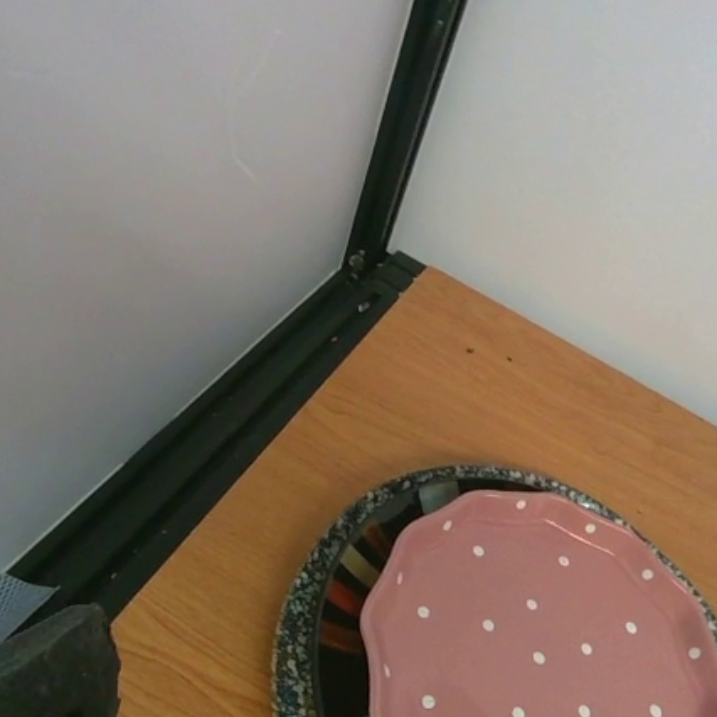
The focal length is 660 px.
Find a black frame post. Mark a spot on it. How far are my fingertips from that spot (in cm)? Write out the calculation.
Where the fingertips would meet: at (422, 646), depth ≈ 9.5 cm
Black frame post: at (403, 133), depth ≈ 52.6 cm
Forward = object depth − fingertip depth = 52.6 − 9.5 = 43.1 cm
Right of the fingertips ≈ -1.0 cm
Down from the fingertips ≈ -25.3 cm
Distance = √(forward² + right² + down²) = √(43.1² + (-1.0)² + (-25.3)²) = 50.0 cm
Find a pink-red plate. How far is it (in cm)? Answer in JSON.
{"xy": [554, 657], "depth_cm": 33.8}
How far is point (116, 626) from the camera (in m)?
0.319
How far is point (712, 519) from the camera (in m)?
0.491
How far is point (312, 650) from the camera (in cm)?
30.5
